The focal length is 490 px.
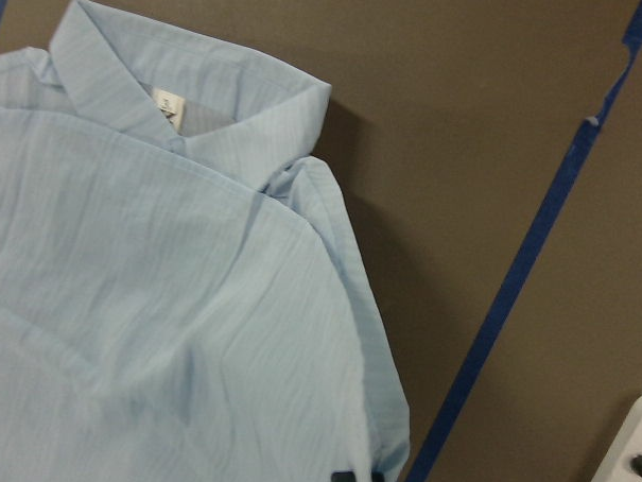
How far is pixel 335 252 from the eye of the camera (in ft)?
0.77

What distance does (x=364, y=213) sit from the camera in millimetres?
279

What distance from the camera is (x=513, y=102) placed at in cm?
25.8

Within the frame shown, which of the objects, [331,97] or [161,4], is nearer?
[331,97]

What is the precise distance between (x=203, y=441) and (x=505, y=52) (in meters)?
0.27

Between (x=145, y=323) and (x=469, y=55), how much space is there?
23.3 cm

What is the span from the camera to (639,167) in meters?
0.24

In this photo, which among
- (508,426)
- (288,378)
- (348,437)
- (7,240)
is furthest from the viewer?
(7,240)

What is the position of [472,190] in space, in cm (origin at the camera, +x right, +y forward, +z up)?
(8.2, 26.5, 2.7)

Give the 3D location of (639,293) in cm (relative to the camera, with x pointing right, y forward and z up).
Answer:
(15.9, 24.6, -2.6)

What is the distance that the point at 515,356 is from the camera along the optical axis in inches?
10.28

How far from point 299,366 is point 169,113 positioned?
0.17 m

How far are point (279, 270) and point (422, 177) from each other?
0.307ft

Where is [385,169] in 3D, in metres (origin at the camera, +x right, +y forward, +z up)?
(0.036, 0.276, 0.040)

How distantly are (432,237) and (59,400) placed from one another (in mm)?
249

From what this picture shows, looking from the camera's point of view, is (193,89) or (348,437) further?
(193,89)

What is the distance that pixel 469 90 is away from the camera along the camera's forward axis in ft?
0.86

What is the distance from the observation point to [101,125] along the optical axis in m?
0.30

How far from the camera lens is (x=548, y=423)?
0.849ft

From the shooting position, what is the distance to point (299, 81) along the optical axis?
281 mm

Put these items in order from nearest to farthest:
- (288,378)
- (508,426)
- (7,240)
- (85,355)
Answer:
(288,378), (508,426), (85,355), (7,240)

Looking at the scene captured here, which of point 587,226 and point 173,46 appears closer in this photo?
point 587,226

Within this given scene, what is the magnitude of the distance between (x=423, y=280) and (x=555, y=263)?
6.7 centimetres
